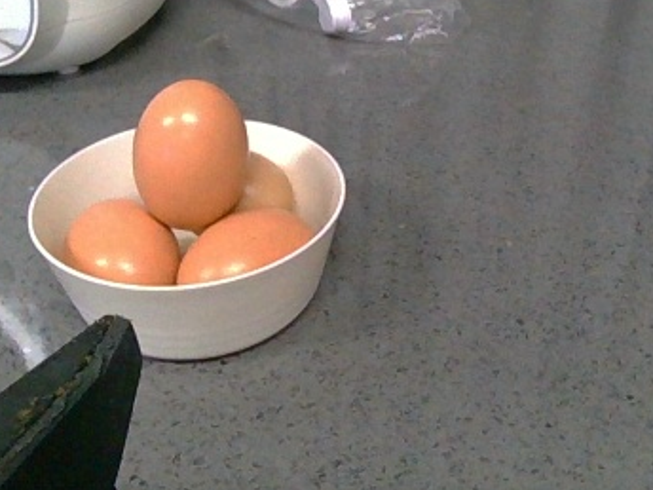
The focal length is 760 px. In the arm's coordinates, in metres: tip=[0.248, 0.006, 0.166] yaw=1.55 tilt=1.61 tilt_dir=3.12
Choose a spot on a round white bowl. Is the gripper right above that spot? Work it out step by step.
Round white bowl: at (188, 304)
Spot straight below the gripper: below the image
Error right in the image ≈ -0.069 m
Error up in the image ≈ 0.121 m
Image right, in the arm's axes = (cos(yaw), sin(yaw)) = (cos(1.55), sin(1.55)) = (0.021, 1.000)
Image up, in the arm's axes = (-sin(yaw), cos(yaw)) = (-1.000, 0.021)
Move = error right · image right + error up · image up = -0.069 · (0.021, 1.000) + 0.121 · (-1.000, 0.021) = (-0.122, -0.066) m
Target = tip + move = (0.248, 0.006) + (-0.122, -0.066) = (0.126, -0.060) m
Length of the move = √((-0.122)² + (-0.066)²) = 0.139 m
Lined up (within 0.02 m)? 0.139 ≥ 0.02, so no
